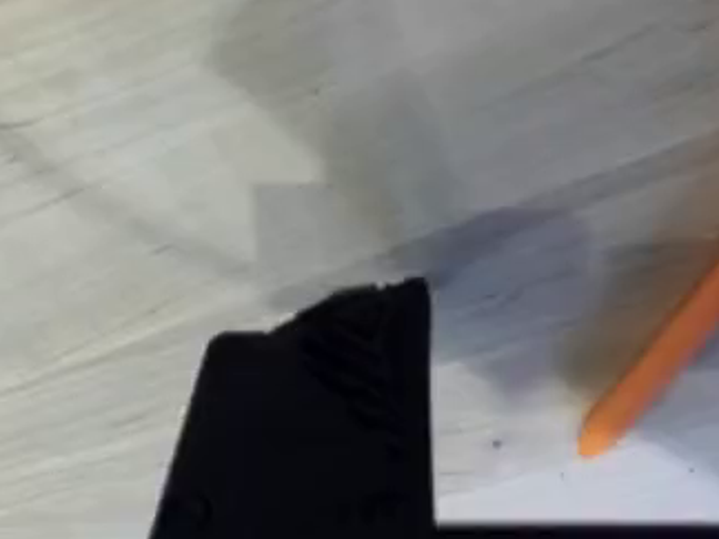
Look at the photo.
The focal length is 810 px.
Depth reading at pixel (x=444, y=242)?

0.202 meters

How far is pixel (x=396, y=96) from me, looking through this camera?

0.181 meters

is pixel (x=16, y=265) behind pixel (x=267, y=49) depth-wise
True or false?

true

Pixel (x=140, y=531) or pixel (x=387, y=256), farther from camera?

pixel (x=140, y=531)

